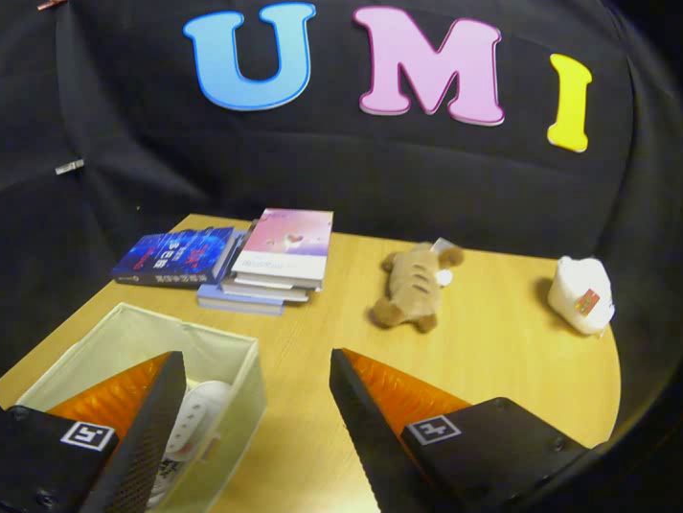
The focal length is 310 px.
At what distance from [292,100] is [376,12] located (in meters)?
0.333

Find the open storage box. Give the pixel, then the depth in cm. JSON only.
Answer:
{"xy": [222, 356], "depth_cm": 31.2}

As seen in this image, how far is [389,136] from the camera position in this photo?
2.261 ft

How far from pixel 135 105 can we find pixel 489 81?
0.989m

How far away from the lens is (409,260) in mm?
612

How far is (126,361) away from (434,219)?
75.3 centimetres

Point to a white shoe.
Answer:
(198,418)

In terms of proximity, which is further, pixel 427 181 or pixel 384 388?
pixel 427 181

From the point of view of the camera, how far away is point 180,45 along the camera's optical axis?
56.6 cm

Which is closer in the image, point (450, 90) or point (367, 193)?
point (450, 90)

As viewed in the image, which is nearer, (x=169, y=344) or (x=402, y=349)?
(x=169, y=344)

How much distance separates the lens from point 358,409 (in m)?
0.111

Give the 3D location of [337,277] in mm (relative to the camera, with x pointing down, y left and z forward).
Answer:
(50, 7, 660)

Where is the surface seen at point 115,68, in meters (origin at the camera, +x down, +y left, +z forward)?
(-0.664, 0.644, 0.602)

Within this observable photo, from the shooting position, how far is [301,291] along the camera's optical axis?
0.531 m

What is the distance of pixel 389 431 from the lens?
8.8 centimetres

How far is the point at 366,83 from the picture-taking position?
0.615m

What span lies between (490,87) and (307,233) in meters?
0.586

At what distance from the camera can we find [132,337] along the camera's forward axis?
1.059 ft
